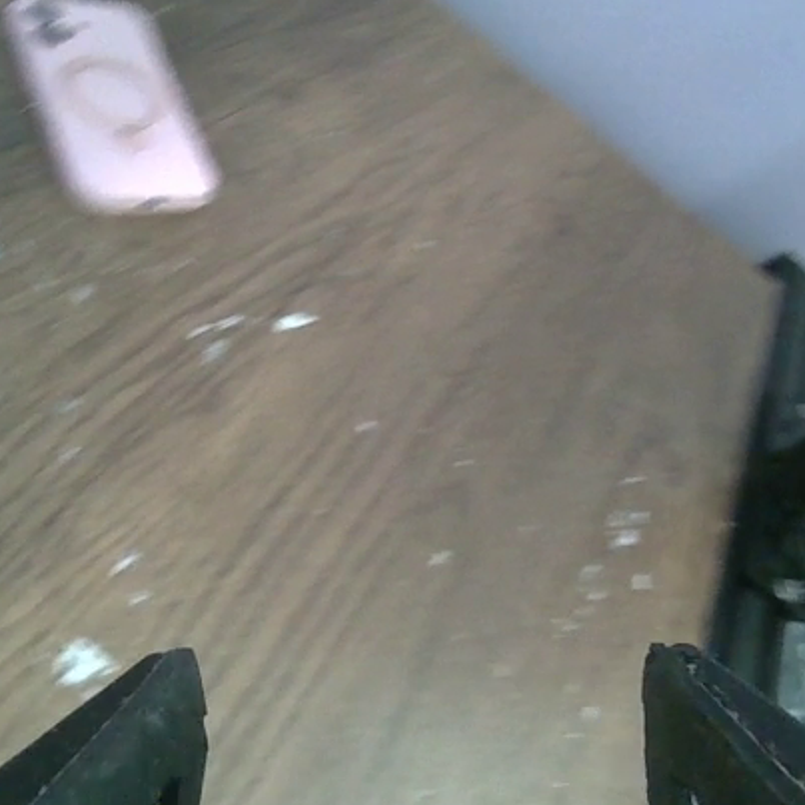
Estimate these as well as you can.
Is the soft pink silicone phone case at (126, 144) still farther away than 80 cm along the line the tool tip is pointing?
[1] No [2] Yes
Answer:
1
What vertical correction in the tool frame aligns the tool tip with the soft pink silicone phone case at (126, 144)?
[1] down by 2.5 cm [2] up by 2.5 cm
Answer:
2
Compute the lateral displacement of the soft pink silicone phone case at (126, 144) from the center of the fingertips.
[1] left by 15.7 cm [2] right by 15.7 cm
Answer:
1
